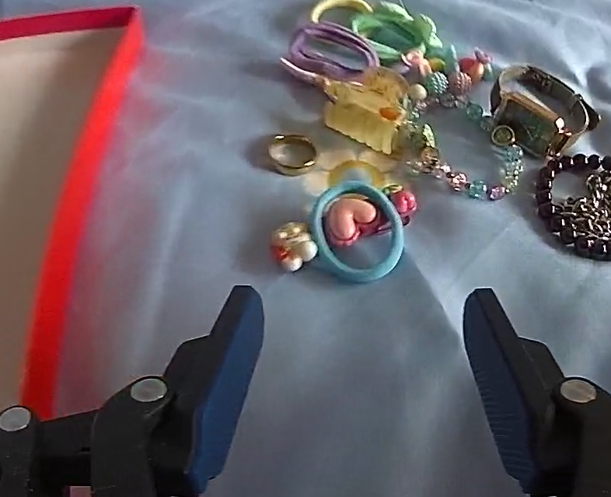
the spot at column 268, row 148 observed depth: 220 millimeters.
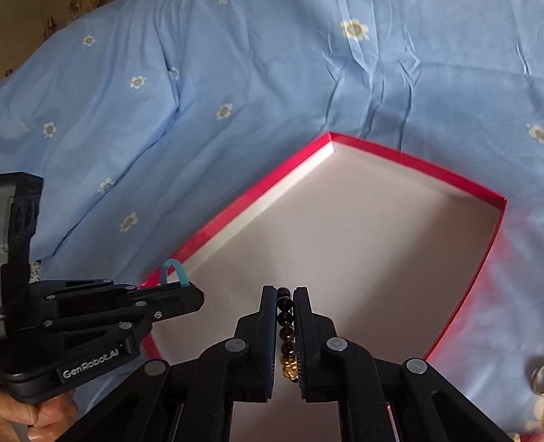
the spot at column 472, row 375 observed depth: 105 millimeters.
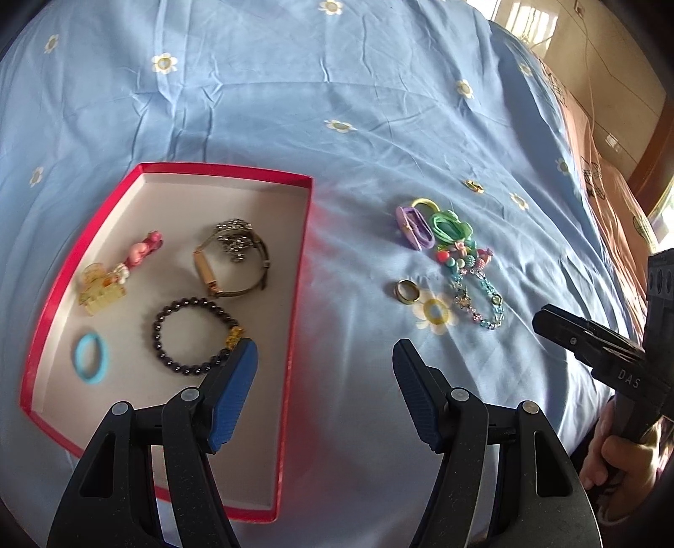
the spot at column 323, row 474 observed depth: 125 millimeters.
